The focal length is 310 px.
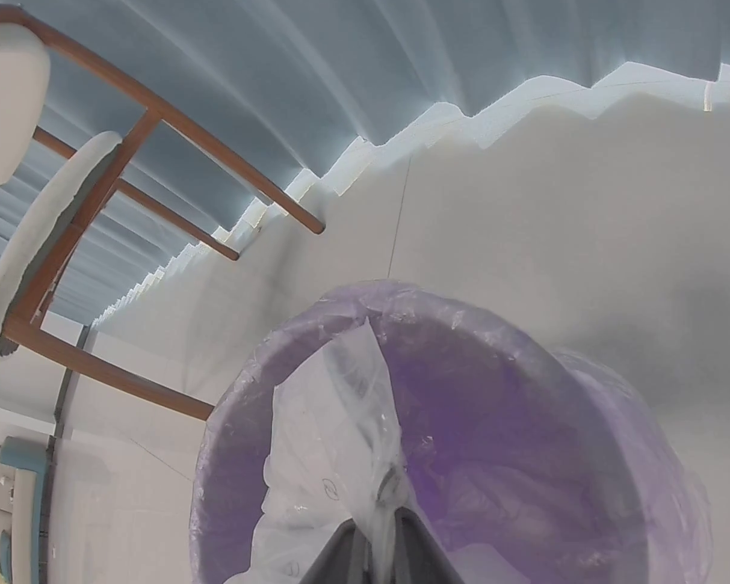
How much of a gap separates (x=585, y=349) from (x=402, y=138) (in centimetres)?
57.8

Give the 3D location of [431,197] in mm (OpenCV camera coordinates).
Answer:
(113, -166, 536)

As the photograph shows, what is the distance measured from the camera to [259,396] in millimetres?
160

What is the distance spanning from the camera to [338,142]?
28.36 inches

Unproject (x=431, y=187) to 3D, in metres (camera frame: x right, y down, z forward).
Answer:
(0.116, -0.188, 0.549)

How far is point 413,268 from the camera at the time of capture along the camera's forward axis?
0.48 meters

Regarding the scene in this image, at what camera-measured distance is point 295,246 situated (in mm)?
710

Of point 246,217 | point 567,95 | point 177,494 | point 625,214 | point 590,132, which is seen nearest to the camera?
point 625,214

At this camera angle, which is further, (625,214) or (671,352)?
(625,214)

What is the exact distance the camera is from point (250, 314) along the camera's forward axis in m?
0.69

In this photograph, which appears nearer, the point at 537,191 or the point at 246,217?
the point at 537,191

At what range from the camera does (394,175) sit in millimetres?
633

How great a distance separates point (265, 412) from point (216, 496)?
0.222 ft

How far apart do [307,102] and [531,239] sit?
1.791 ft

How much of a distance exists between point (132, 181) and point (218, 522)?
943 millimetres

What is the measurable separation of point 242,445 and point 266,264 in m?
0.62

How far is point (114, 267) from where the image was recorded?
137.6 cm

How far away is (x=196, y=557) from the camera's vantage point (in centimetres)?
13.0

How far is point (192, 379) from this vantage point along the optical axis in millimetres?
731

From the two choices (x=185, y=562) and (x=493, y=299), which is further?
(x=185, y=562)

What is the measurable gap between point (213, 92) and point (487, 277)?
71.6 cm

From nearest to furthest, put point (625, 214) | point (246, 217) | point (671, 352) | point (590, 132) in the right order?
1. point (671, 352)
2. point (625, 214)
3. point (590, 132)
4. point (246, 217)

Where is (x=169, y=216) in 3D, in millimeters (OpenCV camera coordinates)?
(-499, -211, 741)
